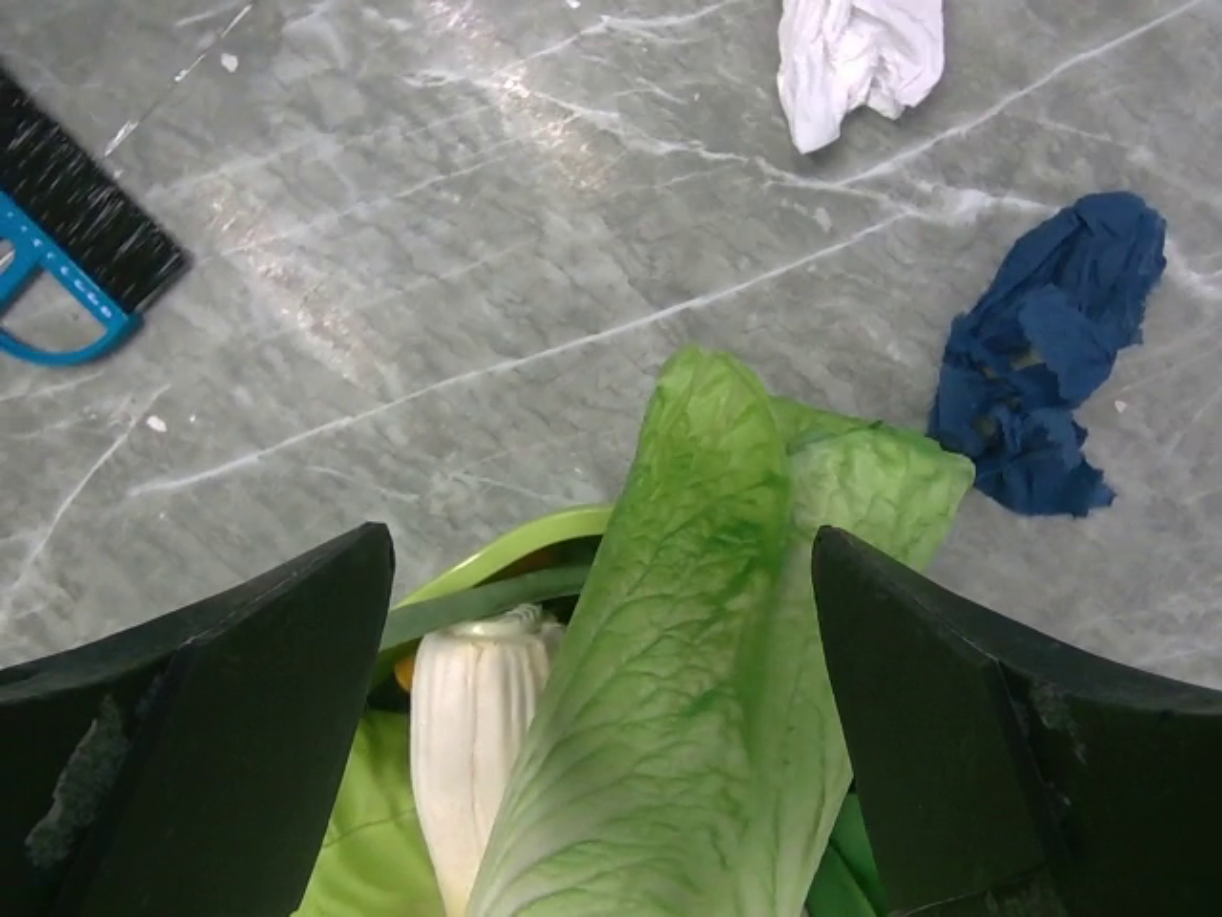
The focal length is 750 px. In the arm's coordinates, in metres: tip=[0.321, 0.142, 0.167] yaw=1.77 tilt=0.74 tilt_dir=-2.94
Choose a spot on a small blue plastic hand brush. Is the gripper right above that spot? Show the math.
Small blue plastic hand brush: at (69, 224)
Where the gripper would land: (606, 503)
Gap right in the picture ≈ -0.211 m
Gap up in the picture ≈ 0.086 m
Picture right, in the arm's axes = (cos(yaw), sin(yaw)) = (cos(1.77), sin(1.77)) = (-0.198, 0.980)
Picture up, in the arm's axes = (-sin(yaw), cos(yaw)) = (-0.980, -0.198)
Move = gap right × picture right + gap up × picture up = -0.211 × (-0.198, 0.980) + 0.086 × (-0.980, -0.198) = (-0.043, -0.224) m
Goal = tip + move = (0.321, 0.142) + (-0.043, -0.224) = (0.278, -0.082) m
Length of the move = √((-0.043)² + (-0.224)²) = 0.228 m
Lined up (within 0.02 m)? 0.228 ≥ 0.02, so no
